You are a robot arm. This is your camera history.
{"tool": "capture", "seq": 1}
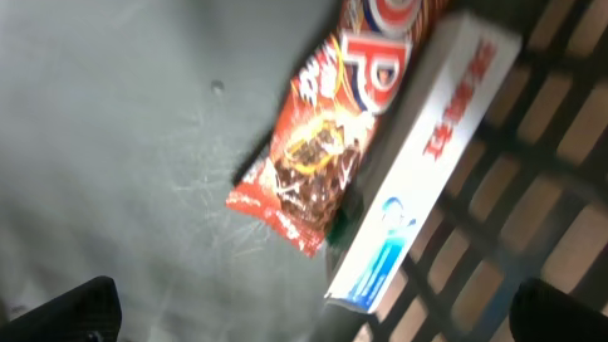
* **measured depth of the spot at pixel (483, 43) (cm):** 14.6
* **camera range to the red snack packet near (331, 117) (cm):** 18.5
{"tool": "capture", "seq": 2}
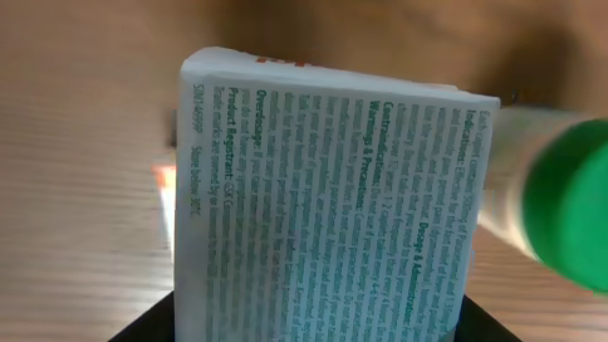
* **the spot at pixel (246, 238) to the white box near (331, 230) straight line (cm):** 1.3
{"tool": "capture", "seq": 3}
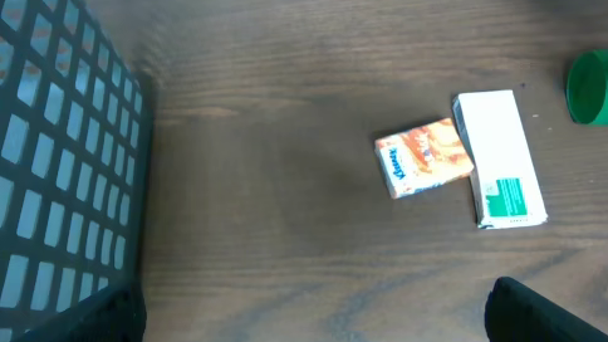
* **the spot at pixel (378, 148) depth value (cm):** 36.9
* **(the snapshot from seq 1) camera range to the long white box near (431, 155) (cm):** 15.6
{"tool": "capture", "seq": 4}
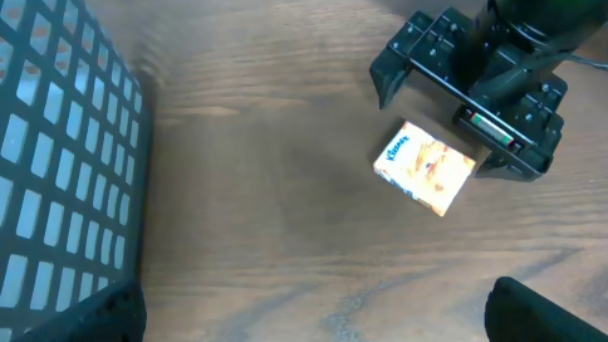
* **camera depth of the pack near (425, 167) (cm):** 35.5
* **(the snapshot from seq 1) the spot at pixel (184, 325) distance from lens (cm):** 23.7
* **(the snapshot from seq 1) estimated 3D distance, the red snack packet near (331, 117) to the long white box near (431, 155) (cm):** 5.0
